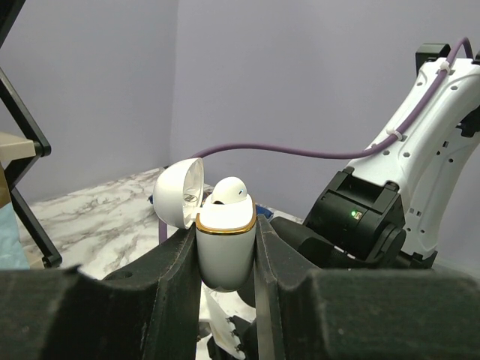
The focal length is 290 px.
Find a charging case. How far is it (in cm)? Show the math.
Position in the image: (226, 229)
Endpoints: (175, 163), (250, 273)
Apparent span = √((250 - 175)² + (273 - 163)²) = 133 px
True span ≈ 5.1 cm
Distance from the camera = focal length · true span / apparent span = 290 · 5.1 / 133 = 11.1 cm
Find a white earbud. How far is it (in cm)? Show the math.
Position in the image: (230, 189)
Endpoints: (213, 190), (246, 190)
Apparent span = 246 - 213 = 33 px
True span ≈ 1.5 cm
Distance from the camera = focal length · true span / apparent span = 290 · 1.5 / 33 = 13.2 cm
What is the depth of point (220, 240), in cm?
10.5
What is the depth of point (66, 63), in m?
0.68
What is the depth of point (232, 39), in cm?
84.9
